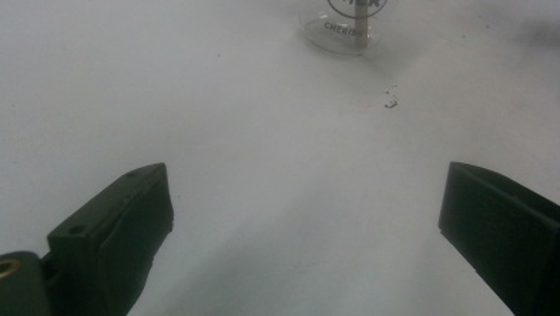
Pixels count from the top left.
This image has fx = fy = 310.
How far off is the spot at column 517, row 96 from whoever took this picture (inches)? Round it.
10 inches.
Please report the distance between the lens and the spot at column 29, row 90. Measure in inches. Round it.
7 inches.
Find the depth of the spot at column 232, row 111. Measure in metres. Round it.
0.20 metres.
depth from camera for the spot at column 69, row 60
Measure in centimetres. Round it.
20 centimetres.
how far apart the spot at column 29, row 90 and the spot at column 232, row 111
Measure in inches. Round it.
5 inches.
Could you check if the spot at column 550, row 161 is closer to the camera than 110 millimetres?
No.
